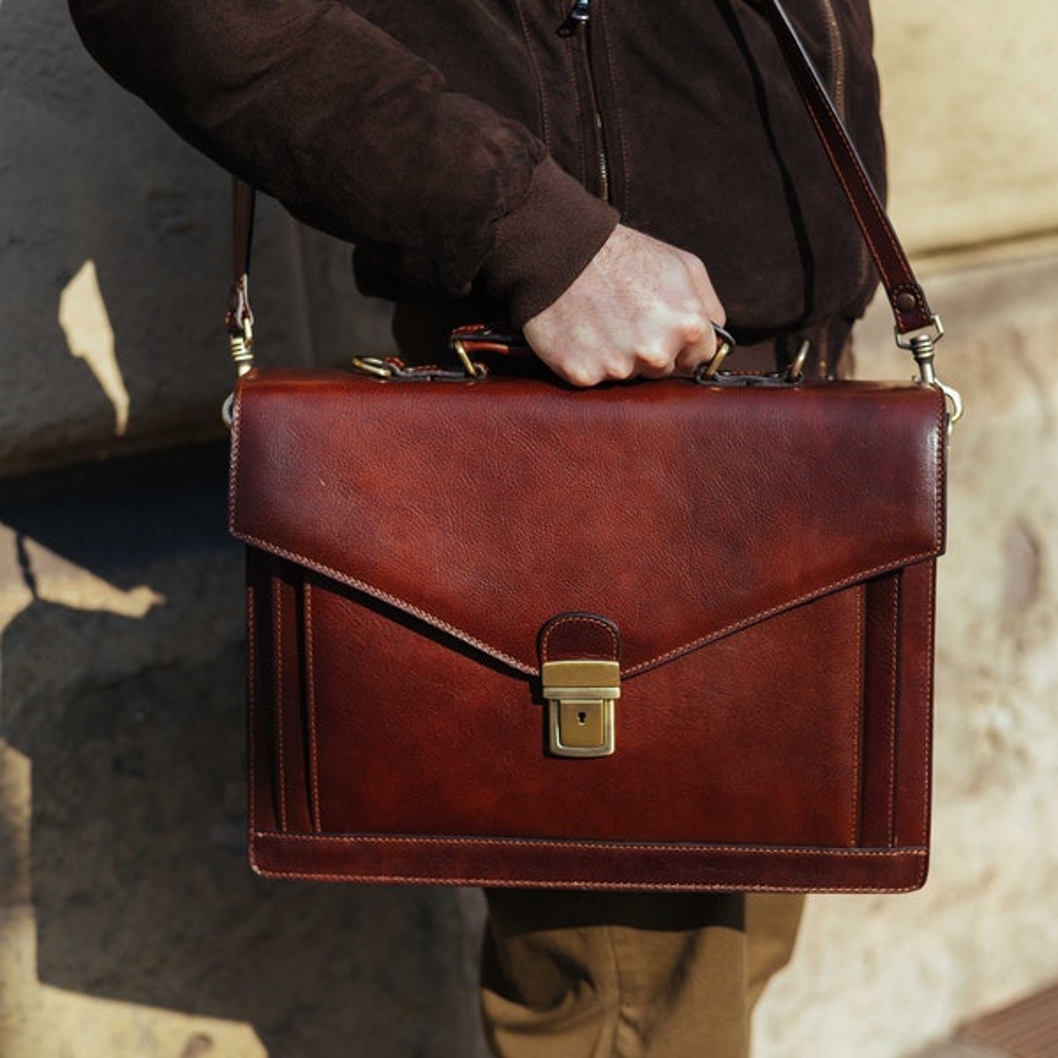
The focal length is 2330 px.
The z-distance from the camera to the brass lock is 1.32 meters.
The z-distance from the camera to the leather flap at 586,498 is 1.32 meters.
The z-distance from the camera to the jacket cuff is 1.28 meters.
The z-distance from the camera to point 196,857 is 1.71 meters.
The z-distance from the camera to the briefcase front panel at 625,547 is 1.32 meters.
